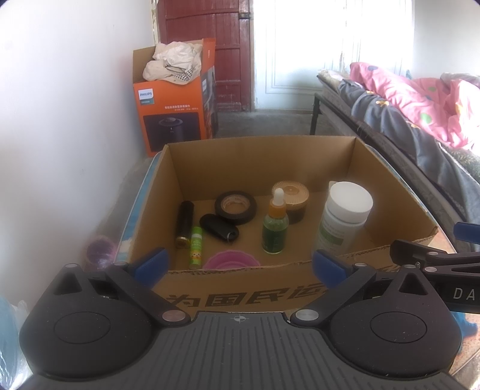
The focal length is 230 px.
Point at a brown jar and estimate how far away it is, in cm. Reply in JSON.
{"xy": [292, 199], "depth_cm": 30.9}
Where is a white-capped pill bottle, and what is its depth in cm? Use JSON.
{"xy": [344, 218], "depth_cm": 20.8}
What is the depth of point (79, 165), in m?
0.770
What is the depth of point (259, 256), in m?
0.288
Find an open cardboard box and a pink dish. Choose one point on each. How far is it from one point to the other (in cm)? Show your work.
Open cardboard box: at (261, 156), depth ≈ 33.2 cm
Pink dish: at (229, 260), depth ≈ 26.2 cm
Difference in the image plane ≈ 14.3 cm
Depth difference = 33.2 − 26.2 = 7.0 cm
Distance = √(difference in the image plane² + depth difference²) = √(14.3² + 7.0²) = 15.9 cm
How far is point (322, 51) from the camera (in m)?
1.562
